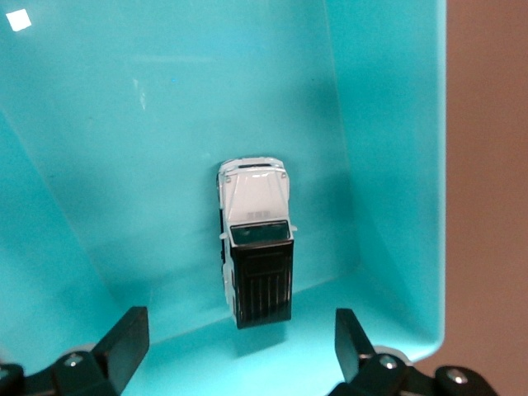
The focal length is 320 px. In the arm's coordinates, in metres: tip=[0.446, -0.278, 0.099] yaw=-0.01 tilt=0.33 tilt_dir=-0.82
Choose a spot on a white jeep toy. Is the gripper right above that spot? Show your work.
White jeep toy: pixel (254, 247)
Spot straight below the gripper: (228, 256)
Offset right in the picture ≈ 0.017 m
Offset up in the picture ≈ 0.007 m
Picture right, in the arm's axes = (cos(yaw), sin(yaw)) = (cos(-0.01), sin(-0.01)) = (1.000, -0.010)
Picture up, in the arm's axes = (-sin(yaw), cos(yaw)) = (0.010, 1.000)
Move = offset right × picture right + offset up × picture up = 0.017 × (1.000, -0.010) + 0.007 × (0.010, 1.000) = (0.017, 0.007) m
New position = tip + move = (0.446, -0.278) + (0.017, 0.007) = (0.463, -0.271) m
Distance to move = √(0.017² + 0.007²) = 0.018 m
Lined up (within 0.02 m)? 0.018 < 0.02, so yes
